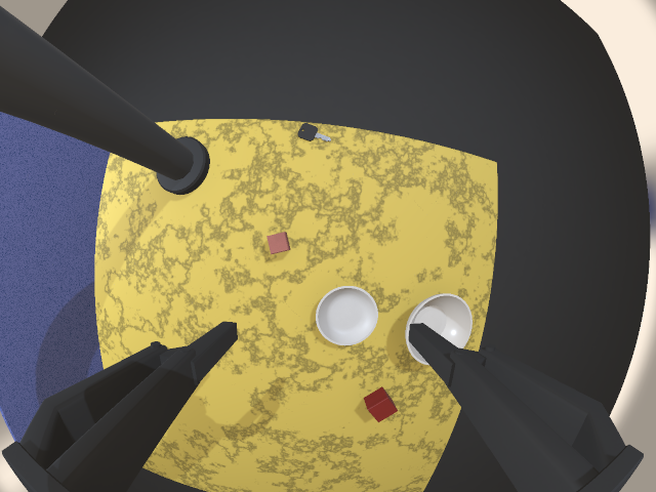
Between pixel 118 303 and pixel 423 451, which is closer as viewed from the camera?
pixel 118 303

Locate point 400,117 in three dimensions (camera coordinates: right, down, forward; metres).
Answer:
(0.388, -0.691, 1.215)

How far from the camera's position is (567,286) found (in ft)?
4.25

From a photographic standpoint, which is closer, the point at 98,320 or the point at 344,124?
the point at 98,320

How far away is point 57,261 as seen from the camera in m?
0.27

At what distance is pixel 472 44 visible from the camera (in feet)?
4.10

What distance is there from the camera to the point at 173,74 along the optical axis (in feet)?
3.74

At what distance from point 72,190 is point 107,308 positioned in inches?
8.94

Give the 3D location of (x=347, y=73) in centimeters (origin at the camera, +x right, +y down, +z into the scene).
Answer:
(11.2, -96.5, 119.9)

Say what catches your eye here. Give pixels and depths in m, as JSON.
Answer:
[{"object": "bowl", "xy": [346, 316], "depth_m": 0.351}, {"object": "block", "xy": [278, 243], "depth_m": 0.325}, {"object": "key", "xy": [311, 133], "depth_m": 0.349}]

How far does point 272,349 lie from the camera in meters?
0.35

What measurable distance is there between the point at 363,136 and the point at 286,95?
107.6 centimetres

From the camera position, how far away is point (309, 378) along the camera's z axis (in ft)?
1.16

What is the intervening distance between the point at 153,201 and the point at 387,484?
705 mm

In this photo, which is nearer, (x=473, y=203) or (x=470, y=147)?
(x=473, y=203)

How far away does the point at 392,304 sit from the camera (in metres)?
0.36

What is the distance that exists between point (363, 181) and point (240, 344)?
0.30 metres

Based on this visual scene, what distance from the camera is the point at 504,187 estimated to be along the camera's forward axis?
1.25m
